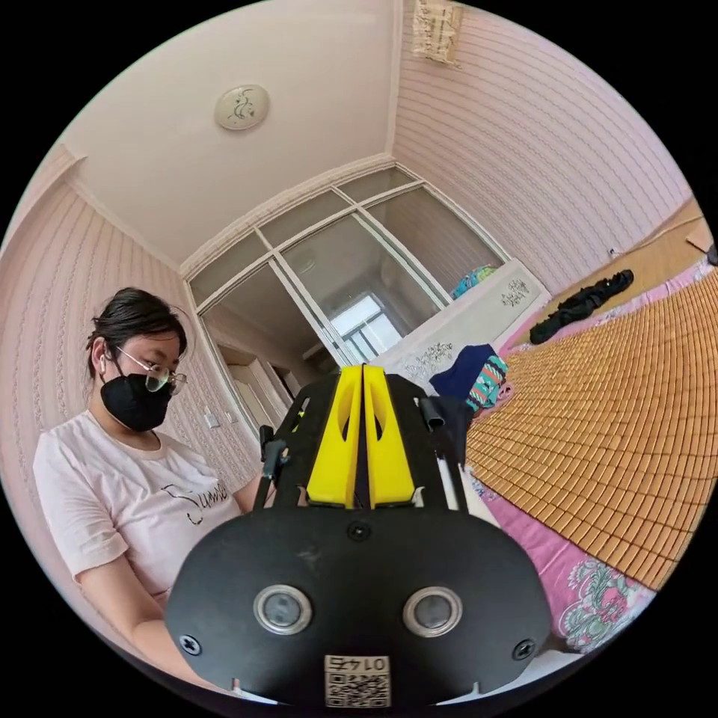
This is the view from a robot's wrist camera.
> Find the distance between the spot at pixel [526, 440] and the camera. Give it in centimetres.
About 41.9 centimetres from the camera.
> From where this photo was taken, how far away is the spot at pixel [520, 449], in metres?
The depth is 0.409 metres.
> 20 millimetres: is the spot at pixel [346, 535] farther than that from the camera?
yes
